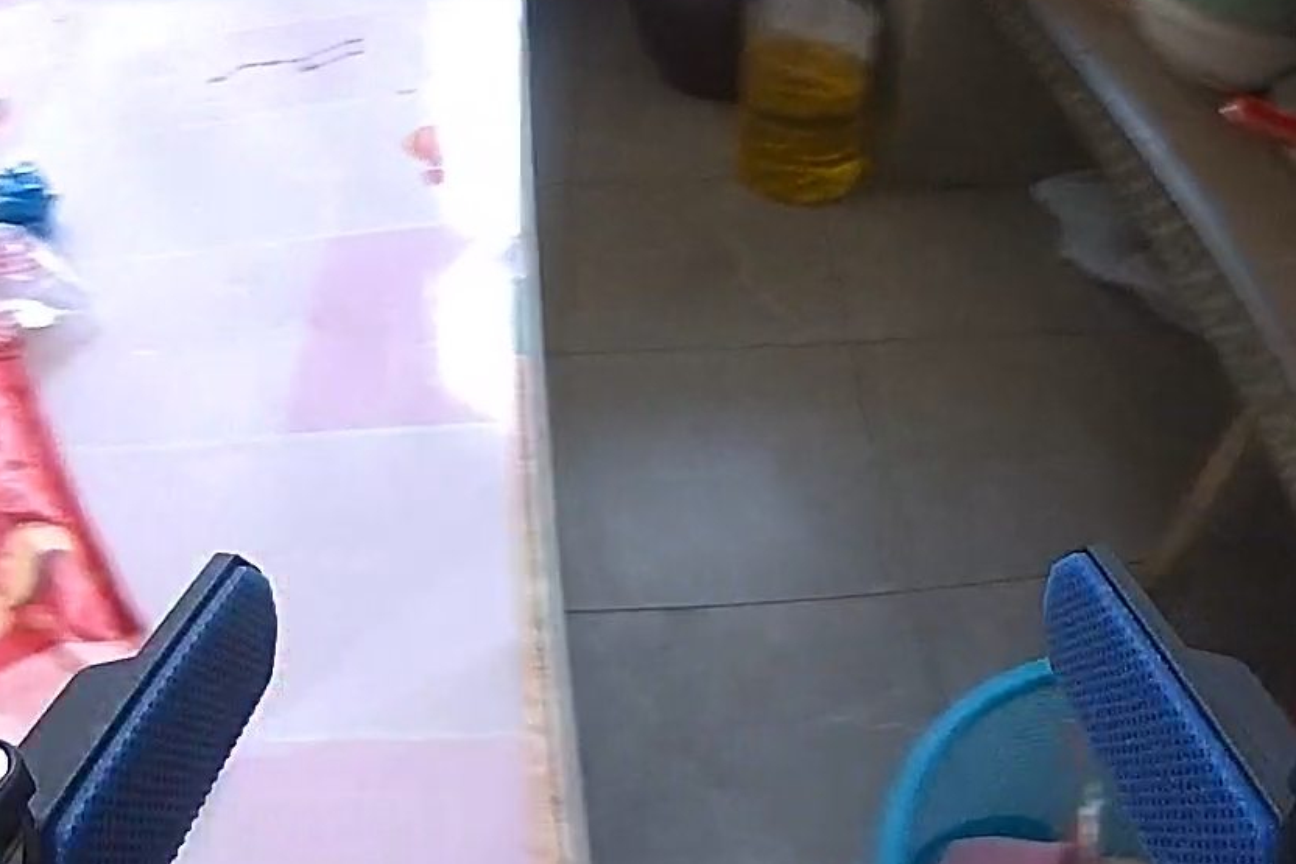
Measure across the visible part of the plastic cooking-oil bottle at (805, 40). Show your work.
Physical size ≈ 15.3 cm
Edges: (744, 37), (876, 45)
Size in the image = √((876 − 744)² + (45 − 37)²) = 132 px
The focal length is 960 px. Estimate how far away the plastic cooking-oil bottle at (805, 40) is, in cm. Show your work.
Depth = focal length × physical size / size in the image = 960 × 15.3 / 132 = 111.3 cm
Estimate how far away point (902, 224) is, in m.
1.121
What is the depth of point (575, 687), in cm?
69.6
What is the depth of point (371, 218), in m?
0.364
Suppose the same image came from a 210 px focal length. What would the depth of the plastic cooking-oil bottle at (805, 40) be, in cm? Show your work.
Depth = focal length × physical size / size in the image = 210 × 15.3 / 132 = 24.3 cm
